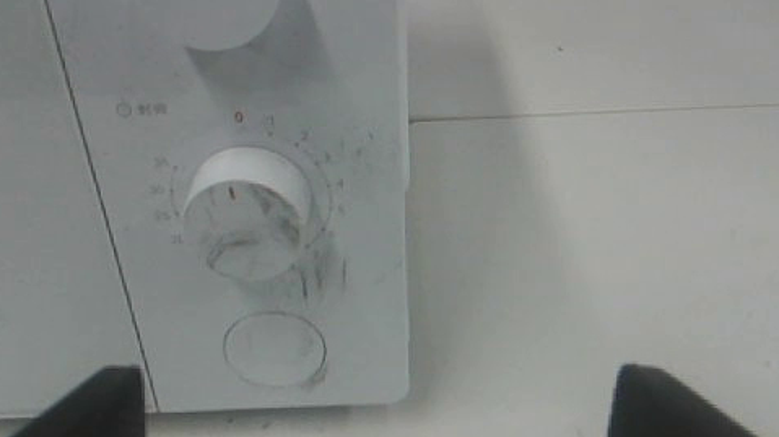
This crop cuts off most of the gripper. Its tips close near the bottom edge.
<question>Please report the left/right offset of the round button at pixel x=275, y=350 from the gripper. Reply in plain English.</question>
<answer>About 3.3 cm to the left.</answer>
